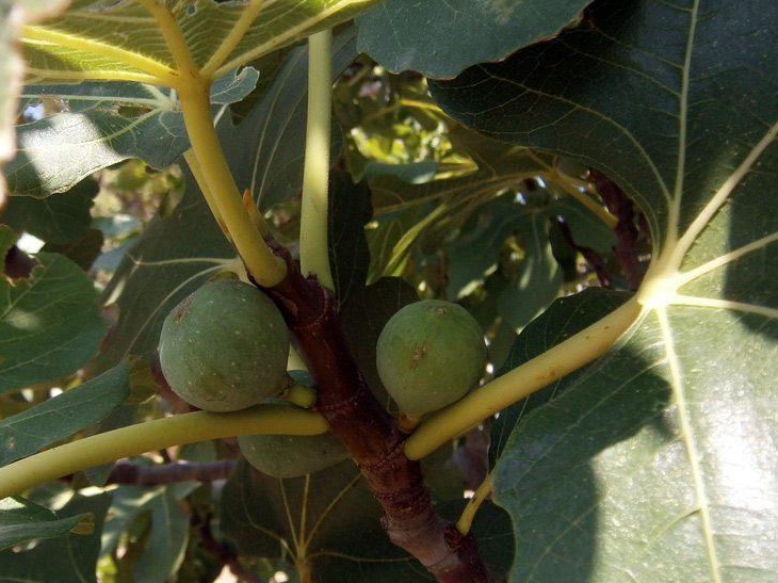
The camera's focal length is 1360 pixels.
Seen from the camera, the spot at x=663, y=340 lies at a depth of 32.5 centimetres.
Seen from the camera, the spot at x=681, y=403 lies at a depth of 31.2 centimetres.
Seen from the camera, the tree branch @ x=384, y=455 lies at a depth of 36.0 centimetres.
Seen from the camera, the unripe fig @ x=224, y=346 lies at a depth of 32.9 centimetres.
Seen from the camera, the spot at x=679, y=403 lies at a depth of 31.2 centimetres.
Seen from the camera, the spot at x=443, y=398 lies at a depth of 34.4 centimetres.
